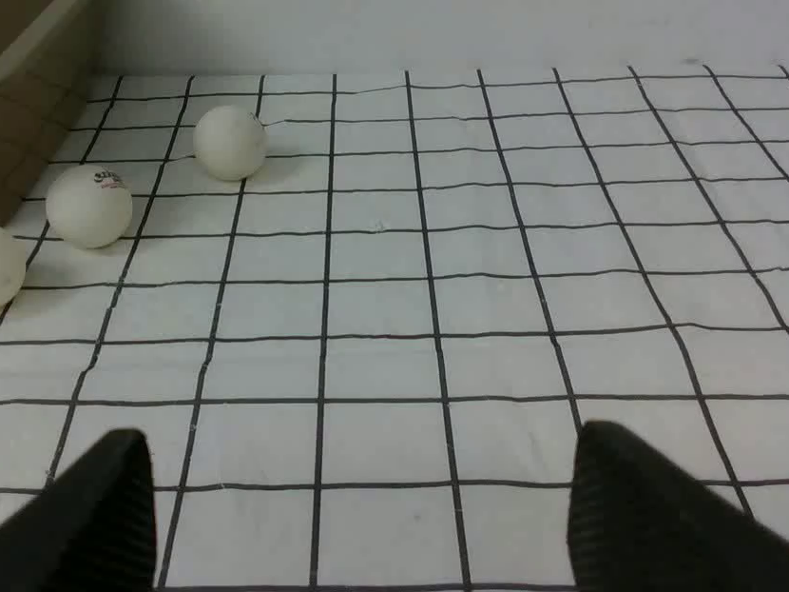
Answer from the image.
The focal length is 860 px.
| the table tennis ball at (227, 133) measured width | 3.8 cm |
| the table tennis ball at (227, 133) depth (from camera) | 45.2 cm |
